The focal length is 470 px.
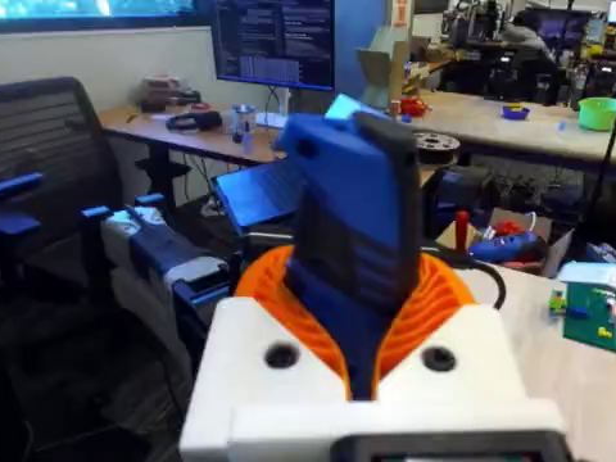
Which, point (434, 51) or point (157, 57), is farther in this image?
point (434, 51)

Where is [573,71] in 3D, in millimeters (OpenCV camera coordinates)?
(2471, -1494, 4171)

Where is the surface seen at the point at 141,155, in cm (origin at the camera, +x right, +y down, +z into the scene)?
(-80.2, -36.7, 235.0)

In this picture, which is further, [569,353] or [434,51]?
[434,51]

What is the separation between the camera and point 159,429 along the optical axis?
5.246 feet

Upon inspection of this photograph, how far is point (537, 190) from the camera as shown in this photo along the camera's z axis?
2.89 m

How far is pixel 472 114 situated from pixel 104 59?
182.0cm

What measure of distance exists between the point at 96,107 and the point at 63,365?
1.19 metres

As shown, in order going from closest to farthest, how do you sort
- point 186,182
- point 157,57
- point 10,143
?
1. point 10,143
2. point 157,57
3. point 186,182

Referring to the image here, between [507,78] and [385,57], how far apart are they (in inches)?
35.94

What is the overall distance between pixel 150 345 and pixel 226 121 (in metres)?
1.00

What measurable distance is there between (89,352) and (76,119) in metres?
0.91

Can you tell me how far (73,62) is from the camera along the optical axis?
2.19m

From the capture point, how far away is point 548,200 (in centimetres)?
256.4

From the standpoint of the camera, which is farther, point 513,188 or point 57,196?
point 513,188

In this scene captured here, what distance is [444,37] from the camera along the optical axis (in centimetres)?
463.8

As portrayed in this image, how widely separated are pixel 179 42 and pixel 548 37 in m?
3.62

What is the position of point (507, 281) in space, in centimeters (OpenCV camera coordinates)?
(35.3, 9.0, 80.6)

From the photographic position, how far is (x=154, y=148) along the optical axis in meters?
1.89

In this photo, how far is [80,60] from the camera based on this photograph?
2.21 meters

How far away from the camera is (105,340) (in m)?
1.99

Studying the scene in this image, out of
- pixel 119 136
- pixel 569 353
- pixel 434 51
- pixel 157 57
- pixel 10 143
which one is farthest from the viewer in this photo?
pixel 434 51

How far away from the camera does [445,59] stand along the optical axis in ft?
12.76
